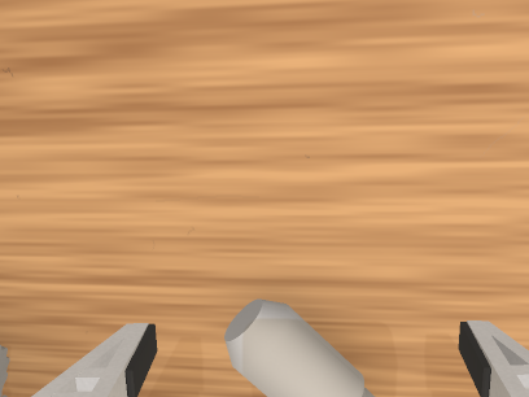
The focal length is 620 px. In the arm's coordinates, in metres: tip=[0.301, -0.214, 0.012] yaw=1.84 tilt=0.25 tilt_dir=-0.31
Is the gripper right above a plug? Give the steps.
Plug: at (301, 371)
Spot straight below the gripper: (331, 218)
Gap right in the picture ≈ -0.005 m
Gap up in the picture ≈ -0.037 m
Picture right, in the arm's axes = (cos(yaw), sin(yaw)) = (cos(1.84), sin(1.84)) = (-0.266, 0.964)
Picture up, in the arm's axes = (-sin(yaw), cos(yaw)) = (-0.964, -0.266)
Move = gap right × picture right + gap up × picture up = -0.005 × (-0.266, 0.964) + (-0.037) × (-0.964, -0.266) = (0.037, 0.005) m
Target = tip + move = (0.301, -0.214) + (0.037, 0.005) = (0.338, -0.209) m
Length of the move = √(0.037² + 0.005²) = 0.037 m
Lined up (within 0.02 m)? 0.037 ≥ 0.02, so no
